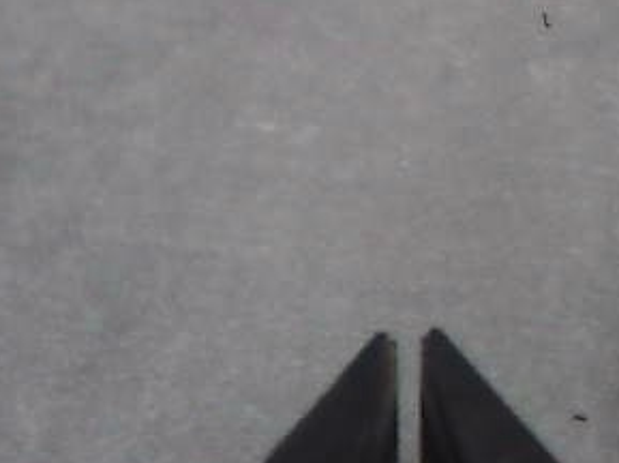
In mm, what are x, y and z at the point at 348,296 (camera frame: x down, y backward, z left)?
(20, -306, -12)

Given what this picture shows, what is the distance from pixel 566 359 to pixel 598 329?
0.018 metres

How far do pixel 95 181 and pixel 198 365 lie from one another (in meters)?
0.094

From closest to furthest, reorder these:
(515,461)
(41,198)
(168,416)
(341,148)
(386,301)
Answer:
(515,461) < (168,416) < (386,301) < (41,198) < (341,148)

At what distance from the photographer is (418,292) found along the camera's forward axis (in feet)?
1.014

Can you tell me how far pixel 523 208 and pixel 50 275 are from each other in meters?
0.160

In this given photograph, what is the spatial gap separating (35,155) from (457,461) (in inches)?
11.45

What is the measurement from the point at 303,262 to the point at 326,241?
1.4 centimetres

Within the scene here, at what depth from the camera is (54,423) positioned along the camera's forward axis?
26.7 cm

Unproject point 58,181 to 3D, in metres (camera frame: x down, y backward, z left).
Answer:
(-0.018, -0.346, 0.086)

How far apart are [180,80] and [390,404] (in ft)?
1.023

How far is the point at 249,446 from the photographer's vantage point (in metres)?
0.263

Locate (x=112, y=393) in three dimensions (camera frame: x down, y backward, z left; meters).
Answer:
(0.043, -0.275, 0.052)

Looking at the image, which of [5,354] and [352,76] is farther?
[352,76]

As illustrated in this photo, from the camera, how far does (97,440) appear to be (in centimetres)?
26.3

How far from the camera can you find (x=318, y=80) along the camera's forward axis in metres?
0.407

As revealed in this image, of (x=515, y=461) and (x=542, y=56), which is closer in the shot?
(x=515, y=461)

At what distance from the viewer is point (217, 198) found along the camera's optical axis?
34.2 cm

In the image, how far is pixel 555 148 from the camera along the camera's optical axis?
377 millimetres

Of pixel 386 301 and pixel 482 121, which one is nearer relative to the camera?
pixel 386 301

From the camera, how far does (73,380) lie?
10.94 inches

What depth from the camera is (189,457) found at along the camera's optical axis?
10.21 inches

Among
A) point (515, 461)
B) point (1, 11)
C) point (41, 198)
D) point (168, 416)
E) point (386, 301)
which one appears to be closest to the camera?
point (515, 461)
